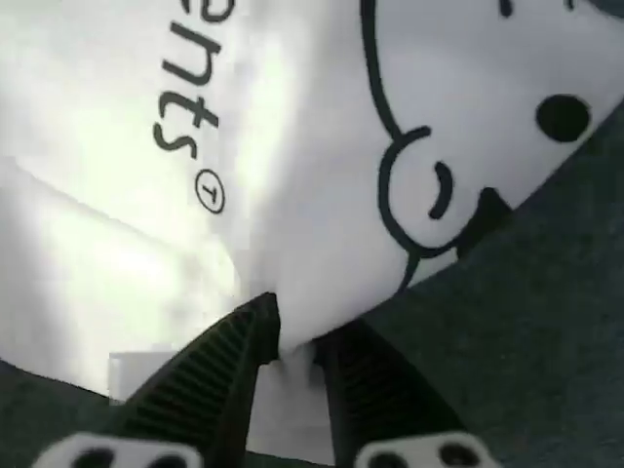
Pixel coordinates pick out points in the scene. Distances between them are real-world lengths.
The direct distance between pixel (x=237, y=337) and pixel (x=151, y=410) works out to 0.04 m.
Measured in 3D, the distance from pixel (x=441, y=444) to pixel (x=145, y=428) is 0.06 m.
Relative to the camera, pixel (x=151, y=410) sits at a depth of 0.10 m.
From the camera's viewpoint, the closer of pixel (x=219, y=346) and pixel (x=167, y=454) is pixel (x=167, y=454).
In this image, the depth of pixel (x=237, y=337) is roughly 0.13 m.
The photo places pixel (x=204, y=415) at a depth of 0.10 m.
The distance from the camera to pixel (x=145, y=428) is 0.10 m.
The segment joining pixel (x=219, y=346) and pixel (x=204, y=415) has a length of 0.03 m.
